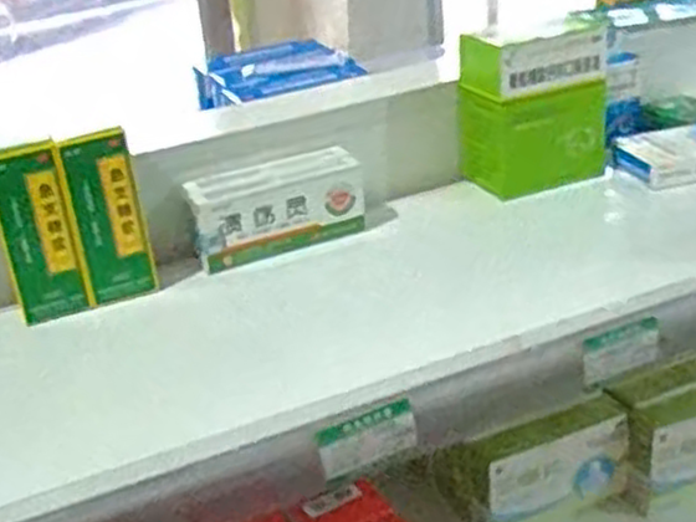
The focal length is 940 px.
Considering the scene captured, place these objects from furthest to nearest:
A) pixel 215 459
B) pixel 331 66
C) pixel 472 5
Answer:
pixel 472 5
pixel 331 66
pixel 215 459

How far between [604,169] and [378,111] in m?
0.21

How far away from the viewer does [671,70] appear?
91.7 cm

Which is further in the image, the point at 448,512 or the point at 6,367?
the point at 448,512

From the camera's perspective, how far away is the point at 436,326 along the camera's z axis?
0.80 m

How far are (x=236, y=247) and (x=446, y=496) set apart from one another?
26.8cm

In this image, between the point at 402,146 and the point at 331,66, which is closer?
the point at 402,146

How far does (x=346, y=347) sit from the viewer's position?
2.551 feet

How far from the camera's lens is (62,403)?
0.68 meters

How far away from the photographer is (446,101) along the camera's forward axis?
0.85 m

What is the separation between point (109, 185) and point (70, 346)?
121 millimetres

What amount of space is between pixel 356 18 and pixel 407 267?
141.5 cm

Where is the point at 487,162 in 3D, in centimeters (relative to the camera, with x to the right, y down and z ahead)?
(11.9, -8.5, 81.5)

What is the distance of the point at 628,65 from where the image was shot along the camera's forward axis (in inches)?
34.37

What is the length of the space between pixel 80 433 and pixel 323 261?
23.0 cm

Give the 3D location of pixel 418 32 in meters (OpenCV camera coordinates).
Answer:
(0.160, -0.524, 2.151)

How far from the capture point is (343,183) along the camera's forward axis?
2.456 ft

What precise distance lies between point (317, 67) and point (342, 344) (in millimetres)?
301

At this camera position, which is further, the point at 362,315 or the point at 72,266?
the point at 362,315

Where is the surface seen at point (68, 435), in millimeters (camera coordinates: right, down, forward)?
(-203, 127, 679)

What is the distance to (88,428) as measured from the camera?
68.6 centimetres

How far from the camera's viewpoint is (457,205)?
0.82 m

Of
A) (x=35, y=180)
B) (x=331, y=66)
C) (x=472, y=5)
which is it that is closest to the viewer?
(x=35, y=180)
